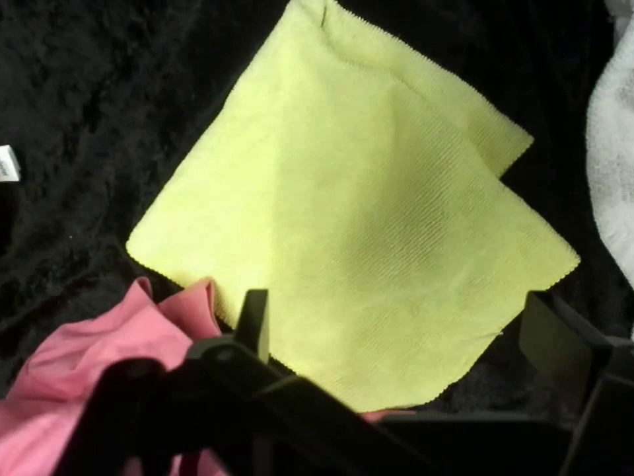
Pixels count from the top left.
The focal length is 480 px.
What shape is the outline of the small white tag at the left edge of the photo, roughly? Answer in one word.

Rectangular

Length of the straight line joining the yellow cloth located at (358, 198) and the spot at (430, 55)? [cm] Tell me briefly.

8.5 centimetres or so.

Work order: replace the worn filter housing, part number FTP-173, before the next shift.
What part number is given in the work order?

The part number is FTP-173.

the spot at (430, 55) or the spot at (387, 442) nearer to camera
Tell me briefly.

The spot at (387, 442).

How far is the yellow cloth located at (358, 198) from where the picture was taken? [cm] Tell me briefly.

It's 24.6 centimetres away.

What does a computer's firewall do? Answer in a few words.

Filters network traffic

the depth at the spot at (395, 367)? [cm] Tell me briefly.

Its depth is about 26.2 centimetres.

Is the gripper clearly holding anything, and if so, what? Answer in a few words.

Nothing clearly held

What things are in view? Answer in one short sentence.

A yellow cloth, a pink cloth, part of a white fabric item, a small white tag and a black gripper are in view on a dark fabric surface.

